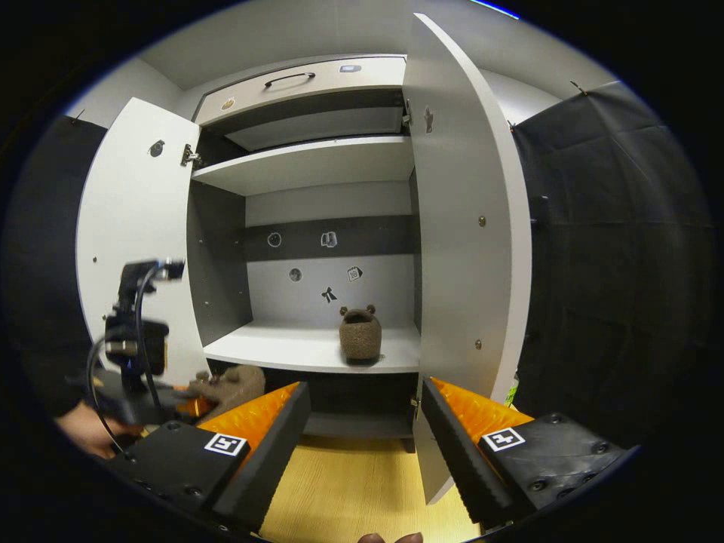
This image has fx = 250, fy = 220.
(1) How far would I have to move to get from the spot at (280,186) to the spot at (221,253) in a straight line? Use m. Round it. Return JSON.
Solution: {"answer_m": 0.26}
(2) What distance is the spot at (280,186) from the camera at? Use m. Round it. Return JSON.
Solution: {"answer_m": 0.61}
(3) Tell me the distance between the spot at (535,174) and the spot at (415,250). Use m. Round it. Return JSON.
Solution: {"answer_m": 0.78}
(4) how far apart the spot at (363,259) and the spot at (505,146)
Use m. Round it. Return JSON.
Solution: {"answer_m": 0.58}
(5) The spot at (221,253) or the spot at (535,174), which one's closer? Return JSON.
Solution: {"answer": "spot at (221,253)"}
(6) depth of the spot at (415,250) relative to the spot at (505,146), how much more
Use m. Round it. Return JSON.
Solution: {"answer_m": 0.51}
